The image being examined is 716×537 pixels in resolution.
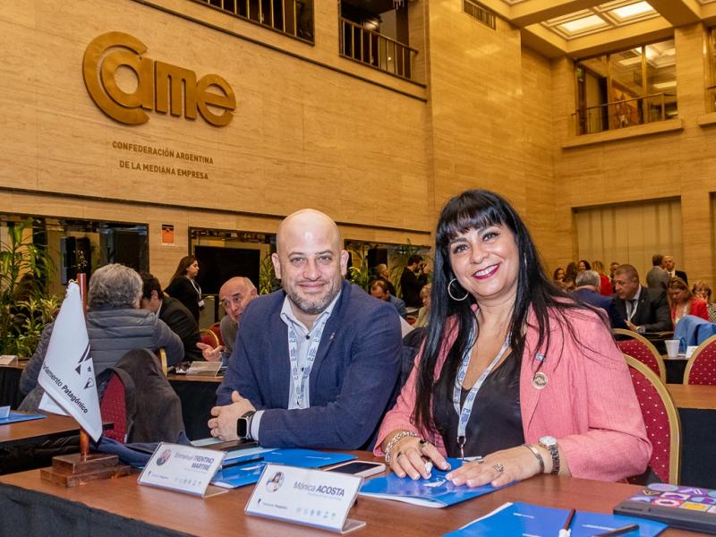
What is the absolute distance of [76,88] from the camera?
8.51 metres

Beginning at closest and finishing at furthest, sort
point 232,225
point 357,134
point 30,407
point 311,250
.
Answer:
point 311,250 < point 30,407 < point 232,225 < point 357,134

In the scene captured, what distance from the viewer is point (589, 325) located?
1.97 m

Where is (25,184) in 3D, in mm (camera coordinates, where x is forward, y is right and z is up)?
(7984, -3528, 888)

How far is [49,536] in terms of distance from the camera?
5.05 ft

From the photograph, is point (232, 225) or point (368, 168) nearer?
point (232, 225)

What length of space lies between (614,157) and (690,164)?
5.28ft

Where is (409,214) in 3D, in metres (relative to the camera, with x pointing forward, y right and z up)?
(13.17, 0.90, 0.95)

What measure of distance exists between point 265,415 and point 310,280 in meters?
0.53

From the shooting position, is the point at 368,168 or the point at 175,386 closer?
the point at 175,386

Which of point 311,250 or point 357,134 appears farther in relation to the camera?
point 357,134

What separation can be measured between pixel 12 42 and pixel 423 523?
816 cm

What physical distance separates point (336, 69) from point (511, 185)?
5.24 metres

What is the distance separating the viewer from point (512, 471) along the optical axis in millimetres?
1566

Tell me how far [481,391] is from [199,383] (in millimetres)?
3027

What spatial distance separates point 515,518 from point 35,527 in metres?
1.00

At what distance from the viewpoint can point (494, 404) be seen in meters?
2.02

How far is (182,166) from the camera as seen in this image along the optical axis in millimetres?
9539

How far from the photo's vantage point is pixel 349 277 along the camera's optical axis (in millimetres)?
11109

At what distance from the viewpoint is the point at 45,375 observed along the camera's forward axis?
69.1 inches

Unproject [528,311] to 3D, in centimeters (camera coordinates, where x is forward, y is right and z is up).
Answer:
(212, 48, -12)

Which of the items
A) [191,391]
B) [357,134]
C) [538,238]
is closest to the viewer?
[191,391]

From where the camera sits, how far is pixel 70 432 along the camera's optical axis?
277 centimetres
